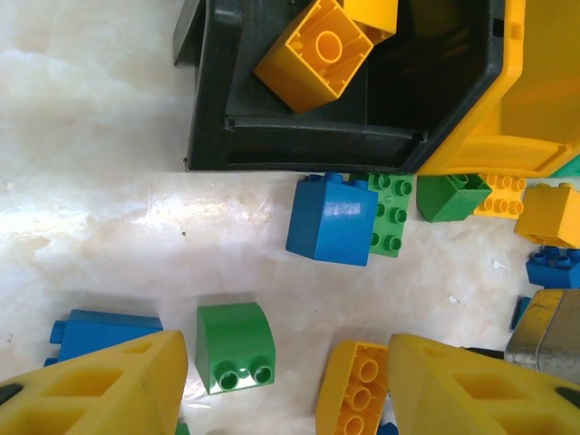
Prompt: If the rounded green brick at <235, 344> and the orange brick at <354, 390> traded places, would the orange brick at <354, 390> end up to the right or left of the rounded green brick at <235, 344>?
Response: left

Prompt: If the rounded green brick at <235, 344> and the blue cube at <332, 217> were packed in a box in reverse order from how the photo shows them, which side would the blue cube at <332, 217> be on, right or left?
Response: left

